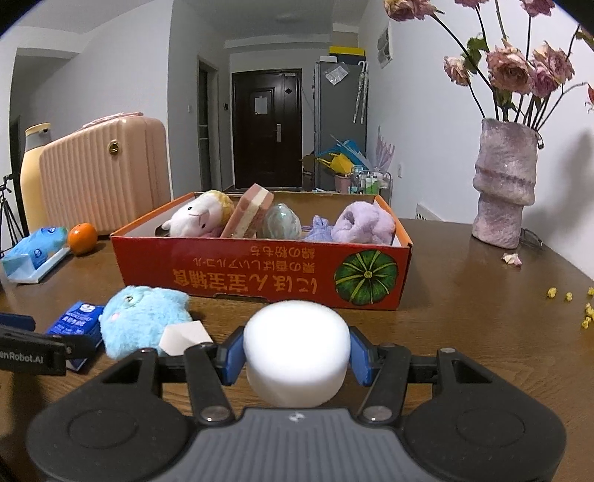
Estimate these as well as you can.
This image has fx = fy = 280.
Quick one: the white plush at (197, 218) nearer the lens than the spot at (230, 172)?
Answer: yes
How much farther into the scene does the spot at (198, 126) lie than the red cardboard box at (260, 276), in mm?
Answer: 2718 millimeters
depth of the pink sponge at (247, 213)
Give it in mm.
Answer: 291 millimeters
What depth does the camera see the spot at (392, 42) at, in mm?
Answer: 1435 millimeters
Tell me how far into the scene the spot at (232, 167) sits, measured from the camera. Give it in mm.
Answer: 4525 millimeters
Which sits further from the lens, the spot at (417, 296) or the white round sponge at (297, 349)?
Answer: the spot at (417, 296)
